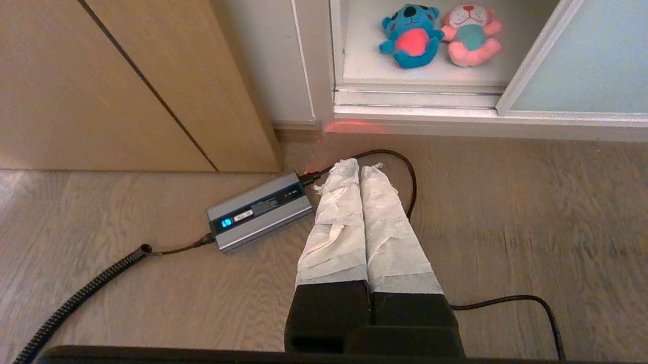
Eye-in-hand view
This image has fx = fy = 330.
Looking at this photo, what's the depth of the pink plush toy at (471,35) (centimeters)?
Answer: about 78.9 centimeters
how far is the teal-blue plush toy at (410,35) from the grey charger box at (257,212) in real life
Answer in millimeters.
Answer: about 559 millimeters
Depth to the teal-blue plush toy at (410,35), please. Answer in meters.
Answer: about 0.795 meters
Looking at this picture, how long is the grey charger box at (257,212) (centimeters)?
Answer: about 22.7 centimeters
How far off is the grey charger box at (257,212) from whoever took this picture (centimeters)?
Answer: about 75.0 centimeters
